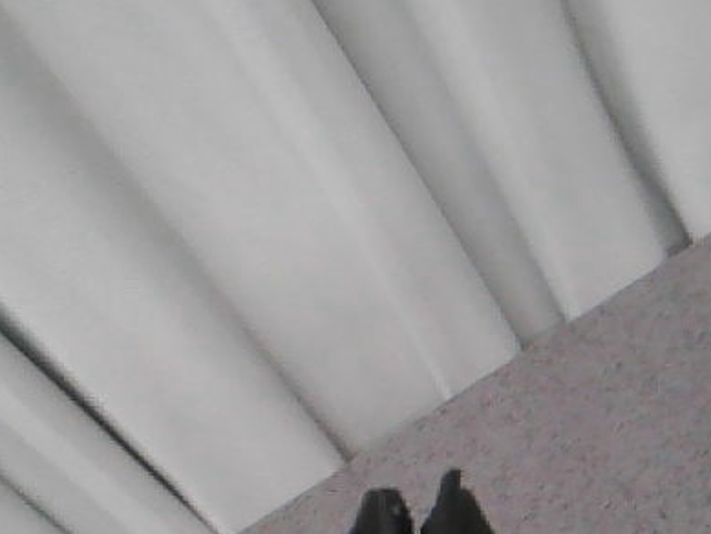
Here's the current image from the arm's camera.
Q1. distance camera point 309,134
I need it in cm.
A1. Close to 52.9 centimeters.

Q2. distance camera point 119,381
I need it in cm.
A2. Close to 57.4 centimeters.

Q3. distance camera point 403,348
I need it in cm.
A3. Close to 63.7 centimeters.

